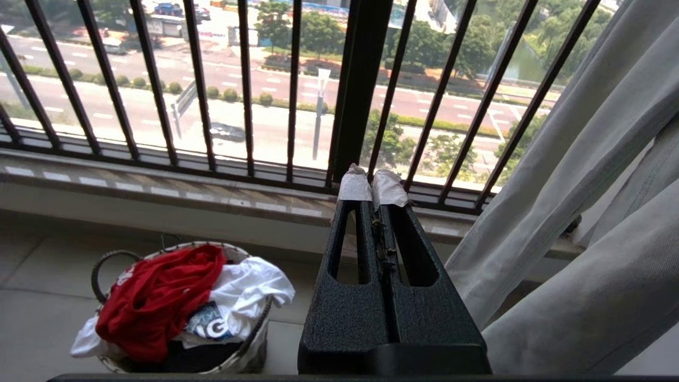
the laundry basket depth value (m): 0.70
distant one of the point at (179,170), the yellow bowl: No yellow bowl visible
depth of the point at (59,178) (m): 1.18
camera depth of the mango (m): No mango visible
